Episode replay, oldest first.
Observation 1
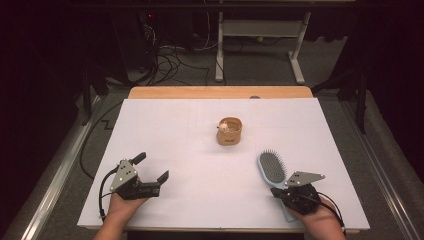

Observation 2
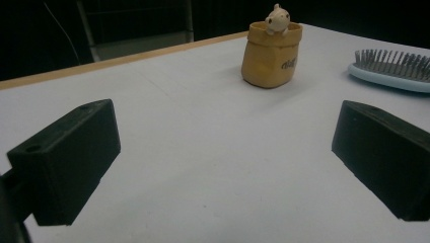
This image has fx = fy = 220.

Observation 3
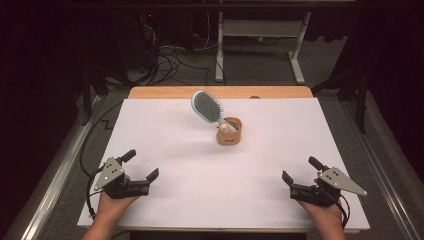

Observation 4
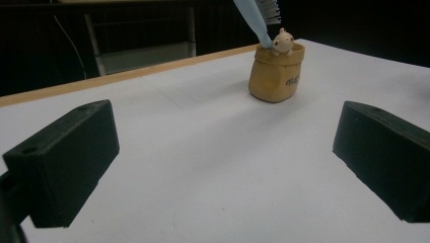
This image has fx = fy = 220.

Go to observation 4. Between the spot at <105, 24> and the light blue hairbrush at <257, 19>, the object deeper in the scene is the spot at <105, 24>.
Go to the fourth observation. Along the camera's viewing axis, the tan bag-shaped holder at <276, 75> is 32.0 centimetres out.
